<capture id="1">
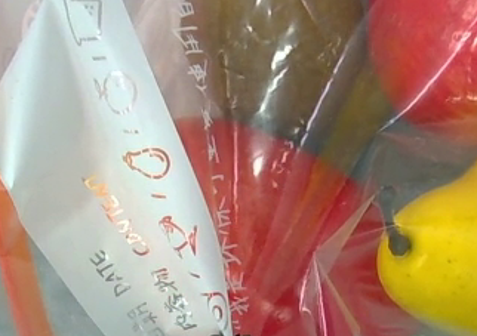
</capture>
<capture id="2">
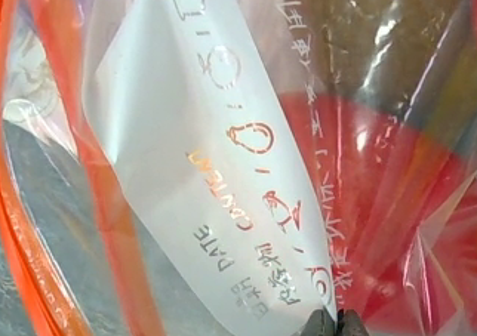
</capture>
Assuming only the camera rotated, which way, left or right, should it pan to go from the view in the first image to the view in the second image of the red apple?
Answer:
left
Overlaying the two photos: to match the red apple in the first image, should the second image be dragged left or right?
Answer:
left
